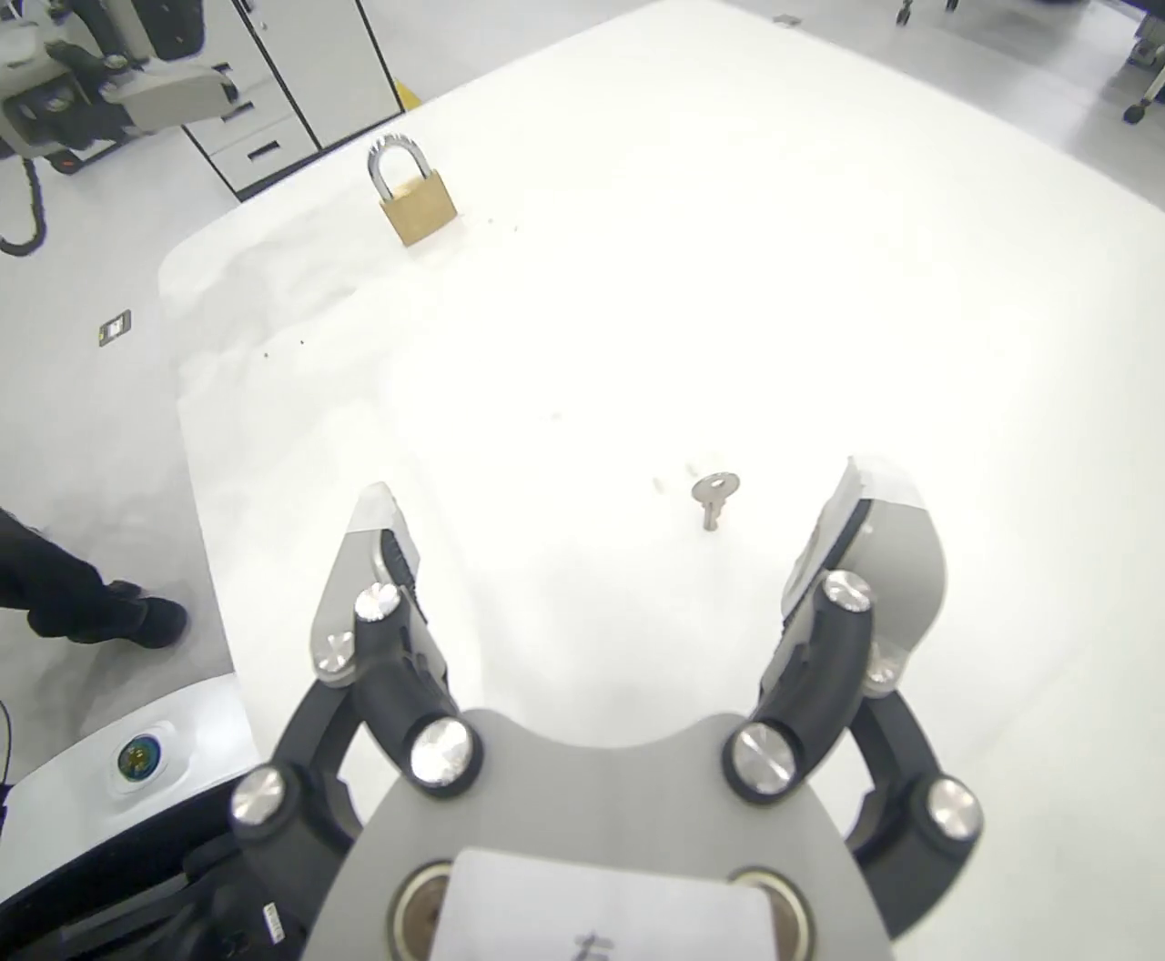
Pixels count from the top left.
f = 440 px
Question: Measure the width of the padlock at column 419, row 208 from the image. Use centimeters.
Answer: about 4.0 centimetres

